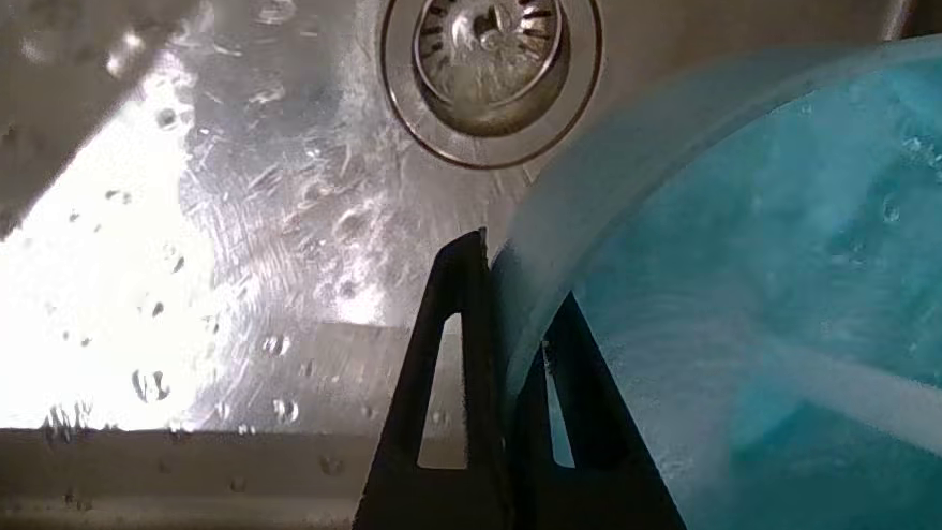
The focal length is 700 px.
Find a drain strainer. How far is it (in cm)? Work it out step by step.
Position in the image: (493, 21)
Opposite edges: (383, 46), (600, 46)
Apparent size = 600 − 383 = 217 px
Physical size ≈ 11.5 cm
Depth = focal length × physical size / apparent size = 700 × 11.5 / 217 = 37.1 cm
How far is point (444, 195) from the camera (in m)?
0.368
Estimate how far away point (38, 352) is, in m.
0.336
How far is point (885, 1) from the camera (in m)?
0.396
